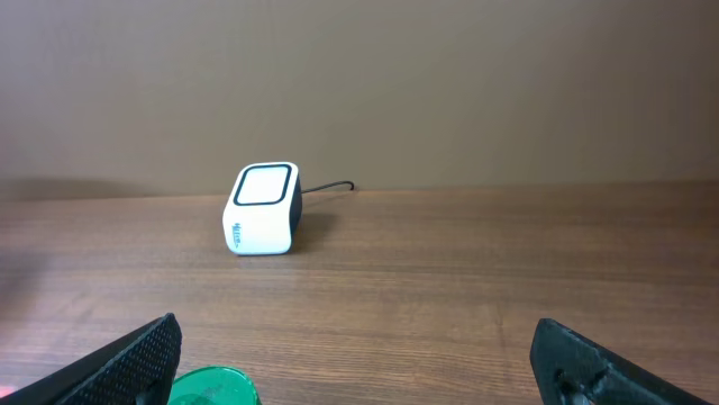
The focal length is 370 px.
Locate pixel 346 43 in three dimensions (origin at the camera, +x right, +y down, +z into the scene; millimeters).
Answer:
(-14, -238, 547)

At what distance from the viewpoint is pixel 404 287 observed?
39.9cm

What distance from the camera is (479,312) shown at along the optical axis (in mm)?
356

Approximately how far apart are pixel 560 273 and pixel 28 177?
3.207 ft

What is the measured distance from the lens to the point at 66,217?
663mm

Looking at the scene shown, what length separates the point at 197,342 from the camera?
0.353m

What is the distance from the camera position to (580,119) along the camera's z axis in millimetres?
546

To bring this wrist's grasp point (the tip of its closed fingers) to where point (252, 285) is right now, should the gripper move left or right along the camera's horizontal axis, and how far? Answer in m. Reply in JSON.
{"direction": "left", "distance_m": 0.122}

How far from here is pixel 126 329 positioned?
1.246 ft

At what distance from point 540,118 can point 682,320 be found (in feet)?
1.075

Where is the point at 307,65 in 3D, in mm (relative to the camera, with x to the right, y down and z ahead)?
(-76, -212, 569)

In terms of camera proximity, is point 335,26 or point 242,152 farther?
point 242,152

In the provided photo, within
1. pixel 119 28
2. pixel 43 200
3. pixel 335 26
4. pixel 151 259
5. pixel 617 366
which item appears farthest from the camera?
pixel 43 200

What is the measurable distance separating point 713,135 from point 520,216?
316 millimetres

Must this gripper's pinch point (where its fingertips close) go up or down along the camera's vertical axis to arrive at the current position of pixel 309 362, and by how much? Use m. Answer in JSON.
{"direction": "down", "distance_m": 0.107}

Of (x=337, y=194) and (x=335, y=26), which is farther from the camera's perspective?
(x=337, y=194)

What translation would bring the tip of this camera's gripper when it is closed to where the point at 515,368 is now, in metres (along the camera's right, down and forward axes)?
(0.130, 0.101, 0.200)

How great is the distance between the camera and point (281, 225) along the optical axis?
0.466m

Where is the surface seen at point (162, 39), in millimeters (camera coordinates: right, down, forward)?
(-313, -261, 584)

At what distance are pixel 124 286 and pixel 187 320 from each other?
130 millimetres

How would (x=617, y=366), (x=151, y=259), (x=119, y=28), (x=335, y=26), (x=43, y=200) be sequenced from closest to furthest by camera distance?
(x=617, y=366)
(x=151, y=259)
(x=335, y=26)
(x=119, y=28)
(x=43, y=200)

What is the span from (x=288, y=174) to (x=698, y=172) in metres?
0.624

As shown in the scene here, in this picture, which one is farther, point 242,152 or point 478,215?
point 242,152

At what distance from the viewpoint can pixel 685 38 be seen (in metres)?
0.482

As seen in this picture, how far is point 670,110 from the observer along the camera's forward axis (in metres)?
0.523

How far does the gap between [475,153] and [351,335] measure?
14.94 inches

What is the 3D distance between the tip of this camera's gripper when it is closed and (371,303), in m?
0.296
